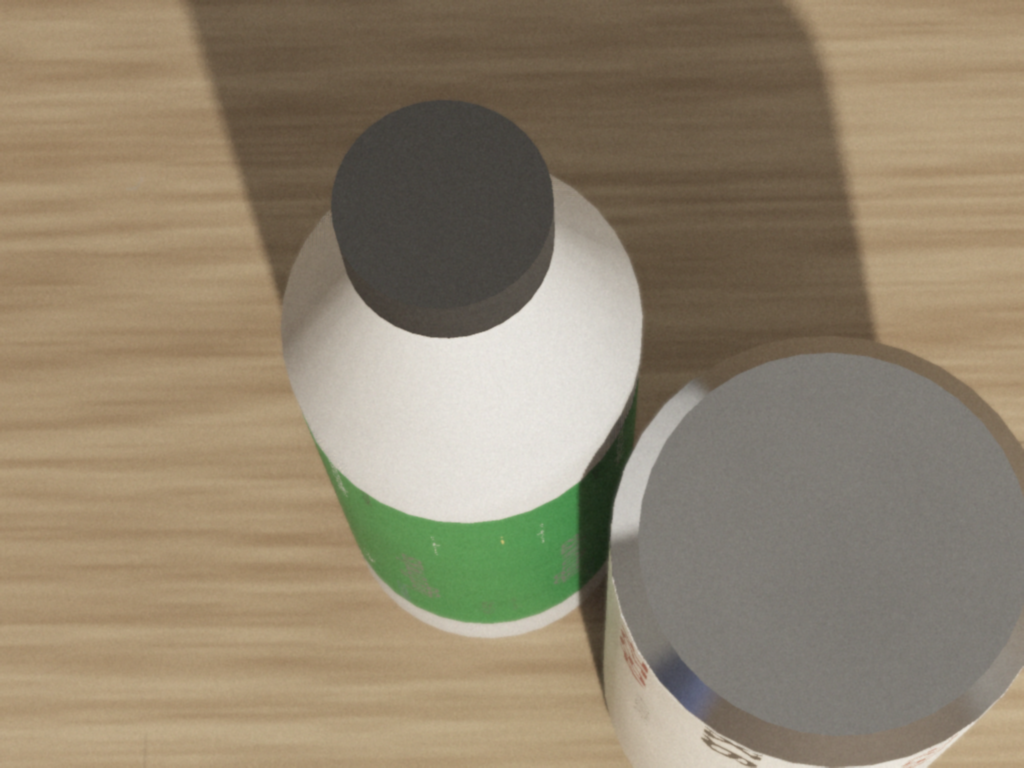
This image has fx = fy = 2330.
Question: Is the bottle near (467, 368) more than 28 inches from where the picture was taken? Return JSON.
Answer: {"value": false}

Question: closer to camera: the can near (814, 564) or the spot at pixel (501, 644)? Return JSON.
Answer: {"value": "can near (814, 564)"}

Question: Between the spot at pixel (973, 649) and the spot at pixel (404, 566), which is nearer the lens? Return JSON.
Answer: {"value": "spot at pixel (973, 649)"}

